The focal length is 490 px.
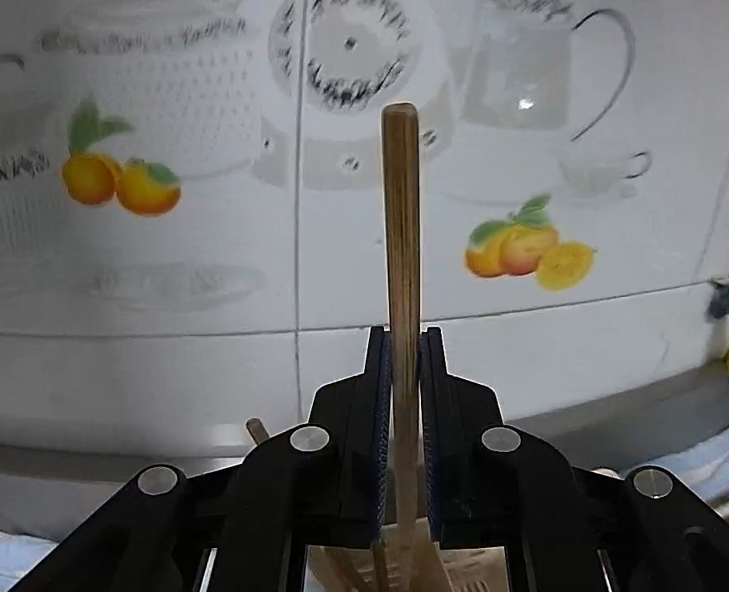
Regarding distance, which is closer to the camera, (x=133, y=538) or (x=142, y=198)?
(x=133, y=538)

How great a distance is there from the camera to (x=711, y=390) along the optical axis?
0.423 meters

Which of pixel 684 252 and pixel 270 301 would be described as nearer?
pixel 270 301

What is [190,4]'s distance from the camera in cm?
18.7

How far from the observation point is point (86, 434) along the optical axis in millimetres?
309

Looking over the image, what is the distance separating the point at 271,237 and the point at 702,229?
333 millimetres

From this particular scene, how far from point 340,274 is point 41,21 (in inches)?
8.41

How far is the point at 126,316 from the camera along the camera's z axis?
26.7 cm

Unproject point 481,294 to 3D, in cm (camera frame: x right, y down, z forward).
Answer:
(7.5, 0.0, 31.1)

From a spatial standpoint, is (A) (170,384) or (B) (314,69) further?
(A) (170,384)

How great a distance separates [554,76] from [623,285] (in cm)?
17.7

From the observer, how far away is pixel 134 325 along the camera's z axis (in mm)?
271

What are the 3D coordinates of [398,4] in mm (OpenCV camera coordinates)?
(15, -139, 206)

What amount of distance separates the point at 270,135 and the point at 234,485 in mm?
192

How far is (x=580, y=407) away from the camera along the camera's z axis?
0.396 meters

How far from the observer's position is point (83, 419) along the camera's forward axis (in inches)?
11.89

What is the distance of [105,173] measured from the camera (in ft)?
0.725
